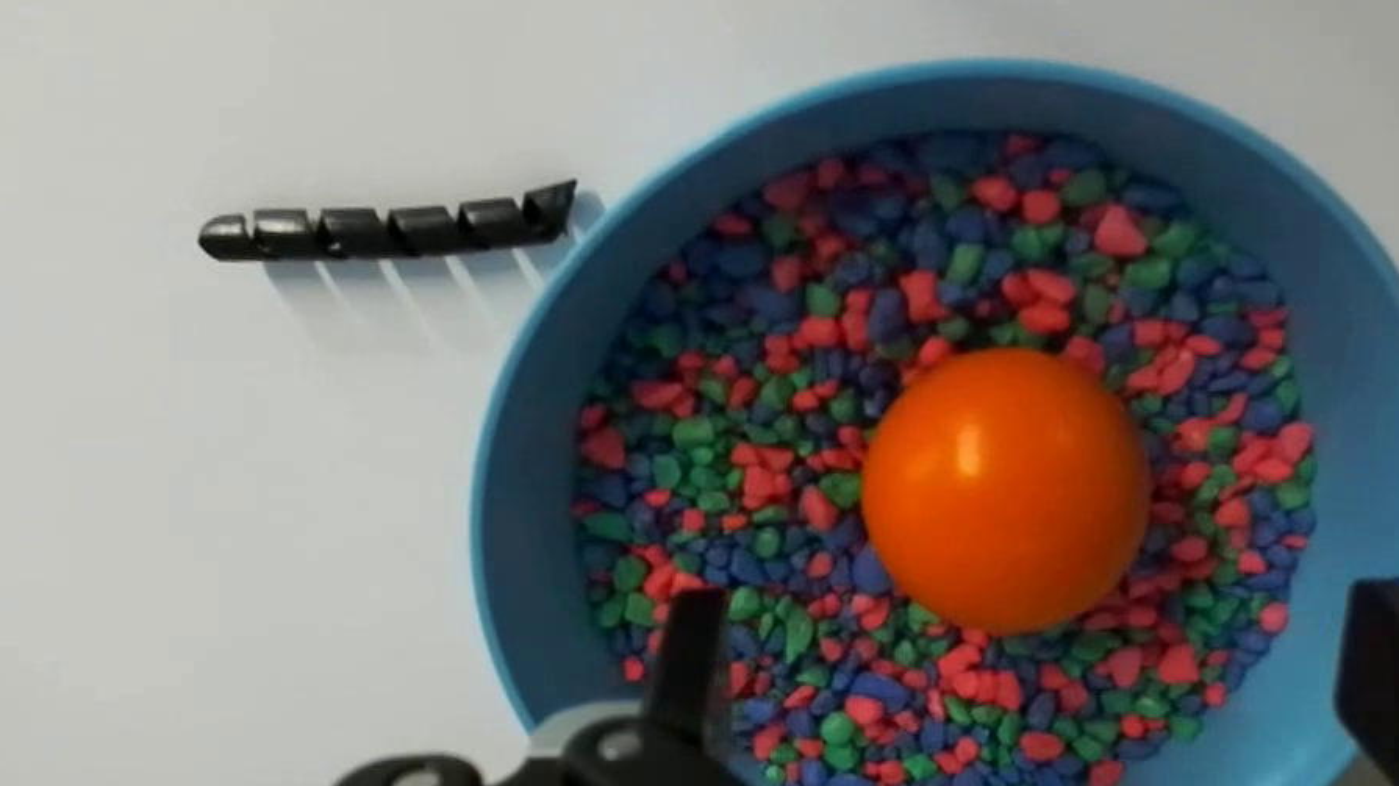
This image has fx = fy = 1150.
<question>If a robot correctly reported which side of the orange ball at (1002,471) the black spiral strip at (350,233) is on, what did it report, right or left? Answer in JSON.</question>
<answer>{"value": "left"}</answer>
<question>Imagine arms parked at each side of the frame. Which arm, right or left, would need to stretch less to reach the orange ball at (1002,471)? Answer in JSON.</question>
<answer>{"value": "right"}</answer>
